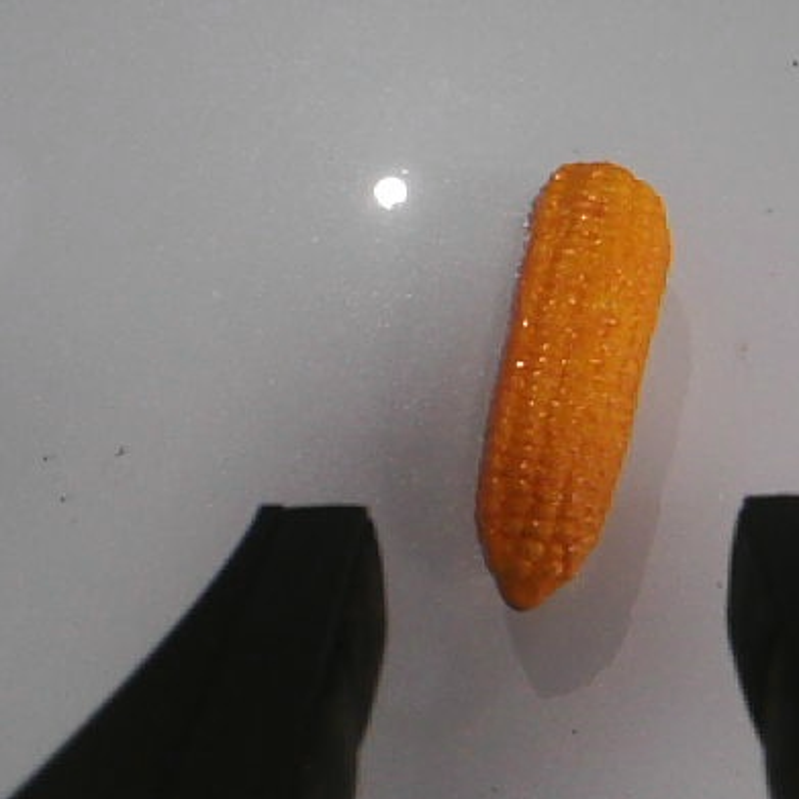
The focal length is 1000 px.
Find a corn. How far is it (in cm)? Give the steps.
Location: (595, 264)
Opposite edges: (523, 607), (617, 163)
Apparent span = √((617 − 523)² + (607 − 163)²) = 454 px
True span ≈ 13.4 cm
Distance from the camera = focal length × true span ÷ apparent span = 1000 × 13.4 ÷ 454 = 29.5 cm
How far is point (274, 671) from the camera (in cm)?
8.2
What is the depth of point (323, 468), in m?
0.315
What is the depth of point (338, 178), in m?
0.360
